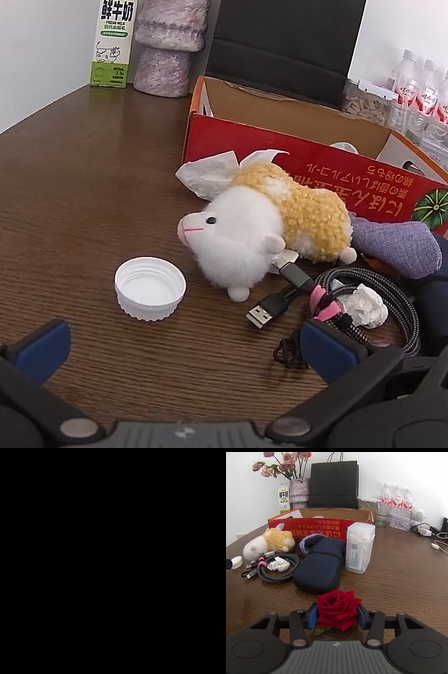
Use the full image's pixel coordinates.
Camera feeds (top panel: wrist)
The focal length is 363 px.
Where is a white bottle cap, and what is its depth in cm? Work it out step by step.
Pixel: (148, 288)
Endpoints: (115, 289), (185, 289)
Size in the image = 185 - 115 = 70 px
Physical size ≈ 4.1 cm
Distance = focal length × physical size / size in the image = 363 × 4.1 / 70 = 21.3 cm
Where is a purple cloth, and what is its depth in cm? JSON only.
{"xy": [397, 240], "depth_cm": 25.1}
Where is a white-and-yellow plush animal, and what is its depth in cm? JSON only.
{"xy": [266, 231], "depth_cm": 21.7}
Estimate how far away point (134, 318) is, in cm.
20.3
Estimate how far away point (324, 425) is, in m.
0.059
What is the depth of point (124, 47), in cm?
61.3
